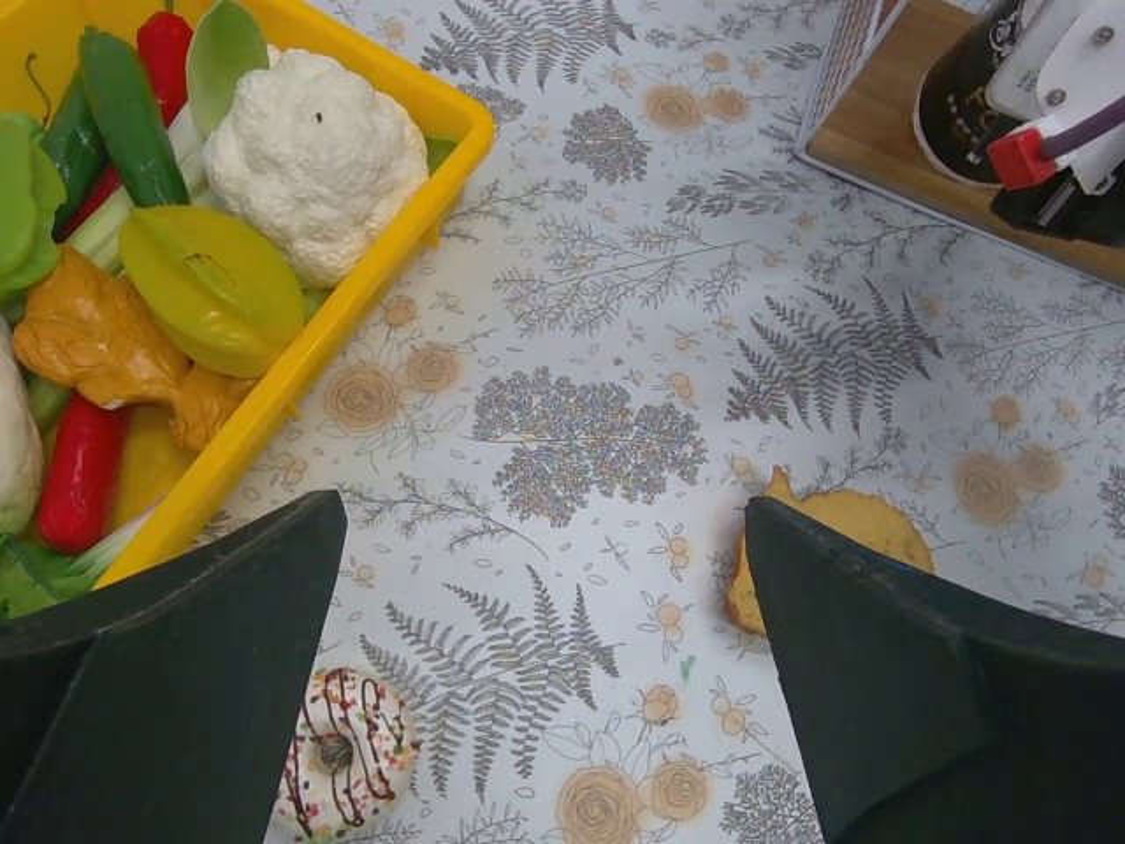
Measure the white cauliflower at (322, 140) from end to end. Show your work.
True size: about 8.8 cm
Edges: (253, 224), (369, 86)
Size in the image = sqrt((369 - 253)^2 + (224 - 86)^2) = 180 px
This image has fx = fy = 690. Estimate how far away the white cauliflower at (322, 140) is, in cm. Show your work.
Depth = focal length * true size / size in the image = 690 * 8.8 / 180 = 33.7 cm
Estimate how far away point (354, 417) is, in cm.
36.6
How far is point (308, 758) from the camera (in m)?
0.289
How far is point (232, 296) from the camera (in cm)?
28.8
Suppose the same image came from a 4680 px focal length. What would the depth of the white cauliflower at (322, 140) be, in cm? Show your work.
Depth = focal length * true size / size in the image = 4680 * 8.8 / 180 = 228.8 cm
